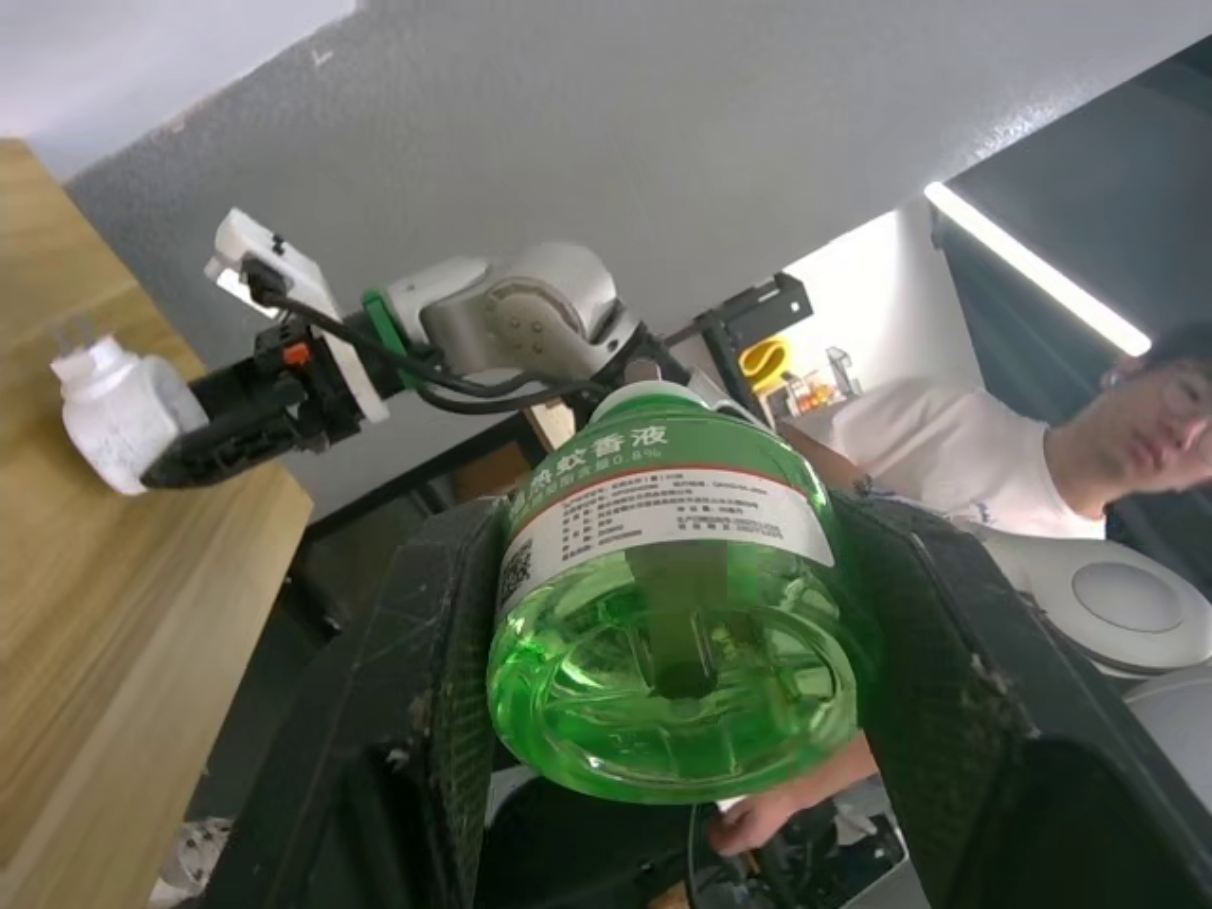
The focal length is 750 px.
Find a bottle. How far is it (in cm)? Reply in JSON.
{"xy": [684, 658], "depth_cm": 7.7}
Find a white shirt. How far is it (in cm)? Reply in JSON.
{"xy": [936, 444], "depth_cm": 92.9}
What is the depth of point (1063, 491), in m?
0.925
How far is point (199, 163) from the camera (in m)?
0.606
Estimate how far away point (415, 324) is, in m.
0.356
